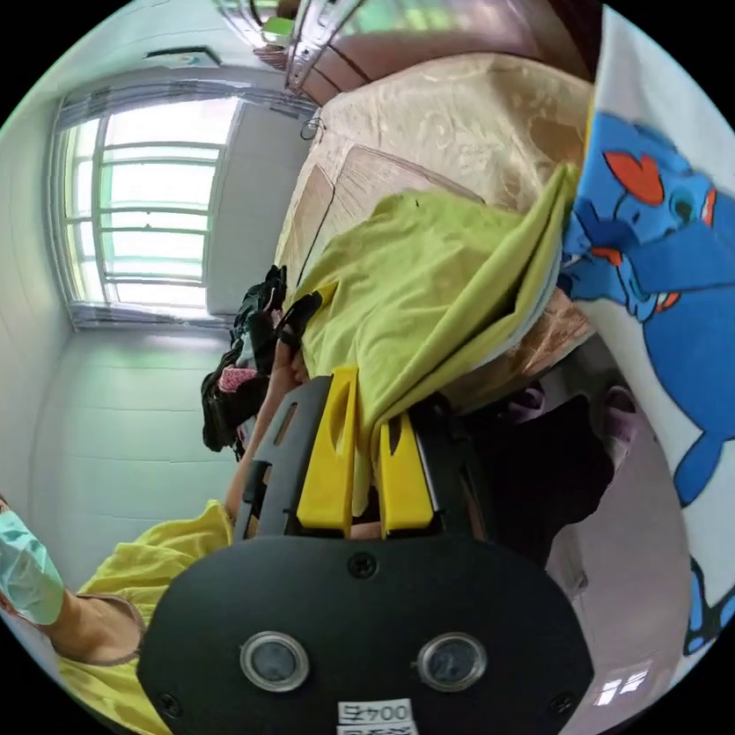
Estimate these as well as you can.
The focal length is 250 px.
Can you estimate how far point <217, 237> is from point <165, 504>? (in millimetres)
about 2765 millimetres
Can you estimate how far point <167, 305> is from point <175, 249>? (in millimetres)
about 824 millimetres
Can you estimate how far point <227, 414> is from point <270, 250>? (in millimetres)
about 2089 millimetres
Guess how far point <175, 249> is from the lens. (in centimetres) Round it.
about 215 centimetres
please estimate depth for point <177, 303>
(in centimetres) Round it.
about 268 centimetres
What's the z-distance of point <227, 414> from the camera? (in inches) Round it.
about 44 inches
